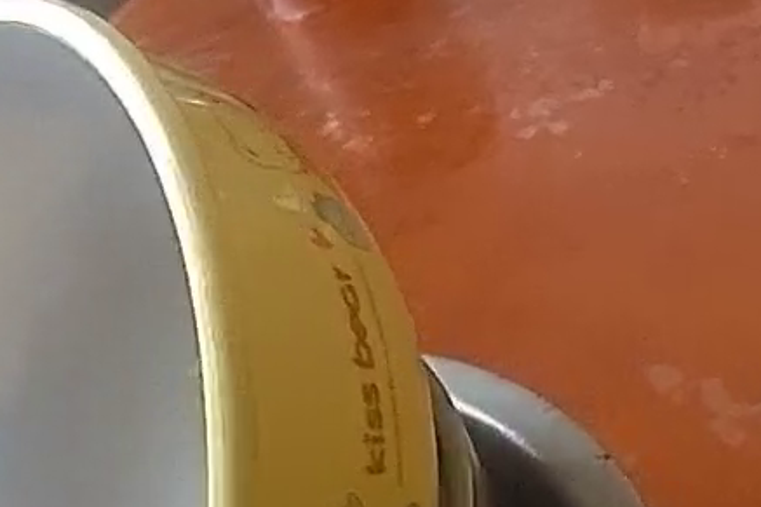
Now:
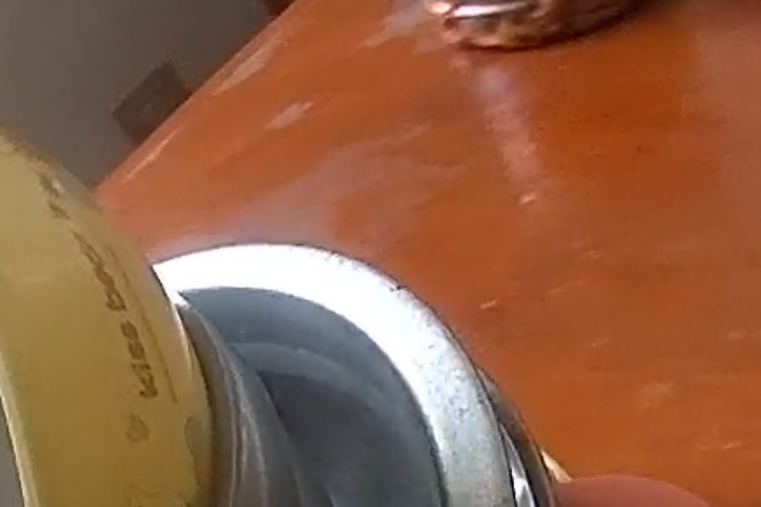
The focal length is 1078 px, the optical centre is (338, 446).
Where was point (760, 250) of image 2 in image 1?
[420, 47]
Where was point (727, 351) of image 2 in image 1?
[384, 99]
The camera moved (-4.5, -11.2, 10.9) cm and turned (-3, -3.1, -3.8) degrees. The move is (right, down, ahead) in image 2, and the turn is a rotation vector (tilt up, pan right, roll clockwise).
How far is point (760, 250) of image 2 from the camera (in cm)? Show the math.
Same point in image 1: (420, 47)
Lens distortion: too large to triangulate
Depth by eye ≈ 25.0 cm
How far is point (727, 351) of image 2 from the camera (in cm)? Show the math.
Same point in image 1: (384, 99)
Lens distortion: too large to triangulate
Depth by eye ≈ 23.2 cm
